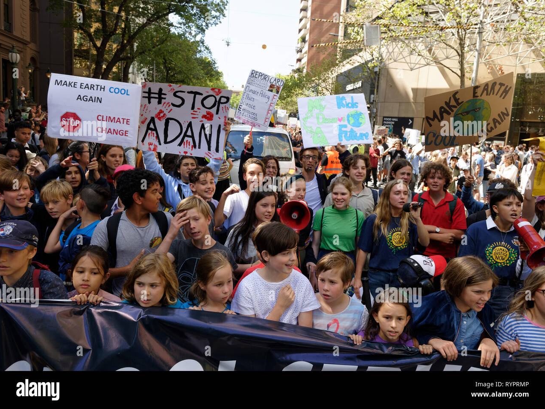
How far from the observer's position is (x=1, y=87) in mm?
24719

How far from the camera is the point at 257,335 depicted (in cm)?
261

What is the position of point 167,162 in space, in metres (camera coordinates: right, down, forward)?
(-1.57, -0.63, 6.95)

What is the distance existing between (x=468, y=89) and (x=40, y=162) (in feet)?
18.0

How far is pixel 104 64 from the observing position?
3681 centimetres

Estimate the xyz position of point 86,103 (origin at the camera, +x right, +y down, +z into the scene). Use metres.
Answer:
(-2.01, -1.08, 5.01)

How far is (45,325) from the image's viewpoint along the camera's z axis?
261cm

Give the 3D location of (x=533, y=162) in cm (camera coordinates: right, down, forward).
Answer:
(257, -42, 458)

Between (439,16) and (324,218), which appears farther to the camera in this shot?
(439,16)

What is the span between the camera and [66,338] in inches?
103

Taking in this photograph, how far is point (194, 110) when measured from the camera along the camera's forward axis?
543 centimetres

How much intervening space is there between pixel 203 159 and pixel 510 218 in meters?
5.70

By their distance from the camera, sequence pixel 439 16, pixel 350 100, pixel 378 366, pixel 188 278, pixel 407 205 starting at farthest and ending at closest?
pixel 439 16 → pixel 350 100 → pixel 407 205 → pixel 188 278 → pixel 378 366

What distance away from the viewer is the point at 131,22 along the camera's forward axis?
23609mm

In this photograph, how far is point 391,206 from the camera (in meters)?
4.31

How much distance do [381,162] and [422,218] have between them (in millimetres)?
13193

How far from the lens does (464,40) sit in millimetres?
23171

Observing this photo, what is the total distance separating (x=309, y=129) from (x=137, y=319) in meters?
4.57

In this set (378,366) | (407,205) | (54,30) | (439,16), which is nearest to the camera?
(378,366)

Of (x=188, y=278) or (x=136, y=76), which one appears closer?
(x=188, y=278)

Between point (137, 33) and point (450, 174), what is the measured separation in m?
21.6

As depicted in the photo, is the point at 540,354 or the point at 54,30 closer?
the point at 540,354

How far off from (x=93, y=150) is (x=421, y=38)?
92.2 ft
